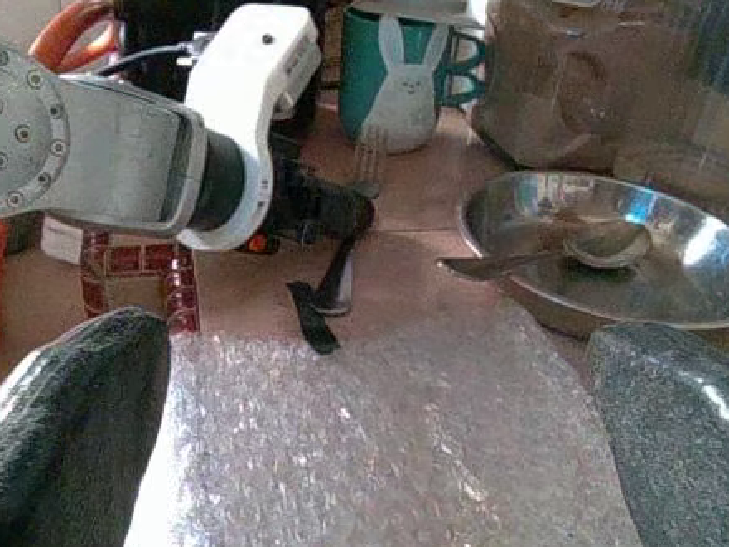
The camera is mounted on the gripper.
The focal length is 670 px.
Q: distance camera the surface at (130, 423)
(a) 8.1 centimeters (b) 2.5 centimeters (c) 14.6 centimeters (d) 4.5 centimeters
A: a
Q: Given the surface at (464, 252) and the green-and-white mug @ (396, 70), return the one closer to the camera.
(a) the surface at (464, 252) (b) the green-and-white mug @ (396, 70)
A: a
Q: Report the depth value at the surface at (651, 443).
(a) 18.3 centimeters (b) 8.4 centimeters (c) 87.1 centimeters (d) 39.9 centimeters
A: b
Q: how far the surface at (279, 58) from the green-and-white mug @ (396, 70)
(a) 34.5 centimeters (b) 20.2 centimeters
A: b
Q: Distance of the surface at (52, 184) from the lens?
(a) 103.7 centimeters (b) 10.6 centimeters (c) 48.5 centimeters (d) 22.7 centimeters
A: d
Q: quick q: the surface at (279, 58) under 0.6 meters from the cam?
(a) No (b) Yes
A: b
